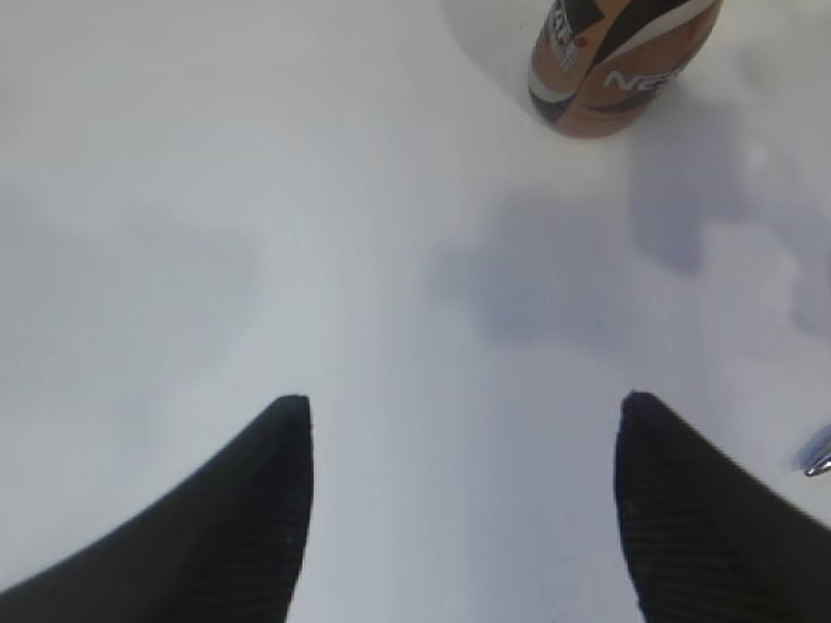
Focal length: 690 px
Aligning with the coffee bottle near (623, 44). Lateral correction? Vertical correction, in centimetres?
Right: 5.7 cm, up: 5.6 cm.

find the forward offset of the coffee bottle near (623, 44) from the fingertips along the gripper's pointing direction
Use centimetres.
Around 15.7 cm.

